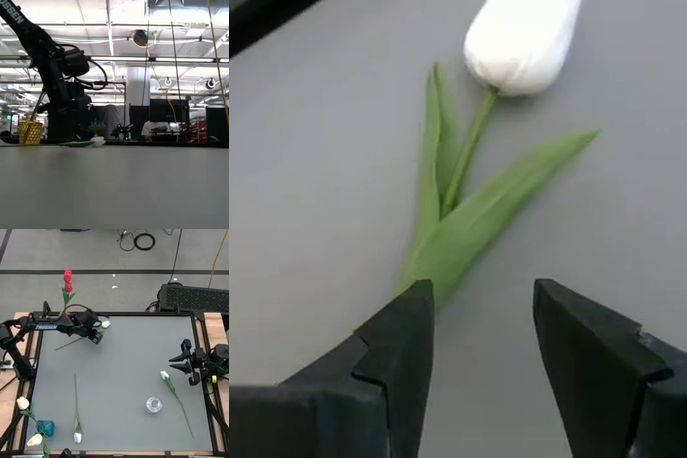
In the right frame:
three-part gripper move to the leaves at (467, 218): 0.3 centimeters to the left, 1.4 centimeters up, 3.1 centimeters forward.
